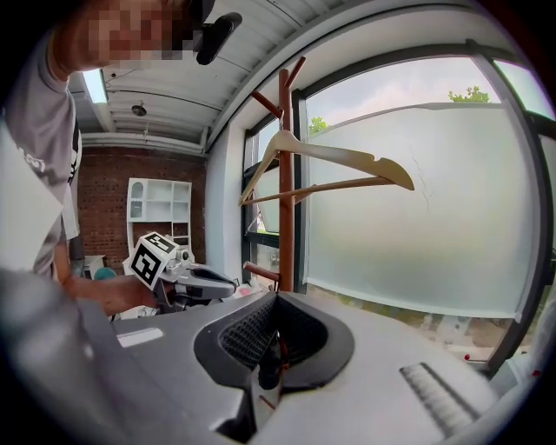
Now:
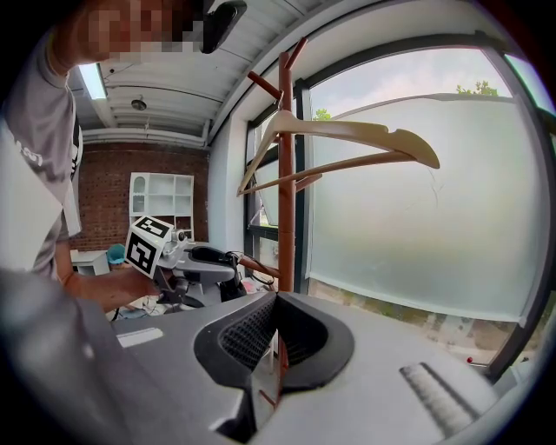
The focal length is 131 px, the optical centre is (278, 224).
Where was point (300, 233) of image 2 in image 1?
[297, 240]
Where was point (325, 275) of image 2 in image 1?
[322, 281]
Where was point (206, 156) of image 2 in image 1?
[204, 163]
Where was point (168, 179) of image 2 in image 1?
[166, 185]
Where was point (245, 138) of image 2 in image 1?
[243, 147]
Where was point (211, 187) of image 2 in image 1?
[209, 194]
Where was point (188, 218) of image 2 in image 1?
[186, 224]
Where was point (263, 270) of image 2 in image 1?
[262, 274]
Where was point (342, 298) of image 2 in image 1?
[340, 300]
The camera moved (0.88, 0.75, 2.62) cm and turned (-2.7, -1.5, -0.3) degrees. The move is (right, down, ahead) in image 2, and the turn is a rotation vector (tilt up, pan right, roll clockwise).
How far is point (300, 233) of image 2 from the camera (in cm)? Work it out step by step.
In image 1: (297, 240)
Lens distortion: small
Without the rotation = (297, 240) rotated by (2.7, 1.5, 0.3) degrees = (300, 234)
Shift in y = 234 - 233 = 1 px, too small to triangulate
Depth by eye: about 100.4 cm
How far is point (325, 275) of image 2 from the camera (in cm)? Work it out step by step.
In image 1: (322, 281)
Lens distortion: small
Without the rotation = (322, 281) rotated by (2.7, 1.5, 0.3) degrees = (325, 275)
Shift in x = 325 - 325 = 0 px, too small to triangulate
Depth by eye: about 98.1 cm
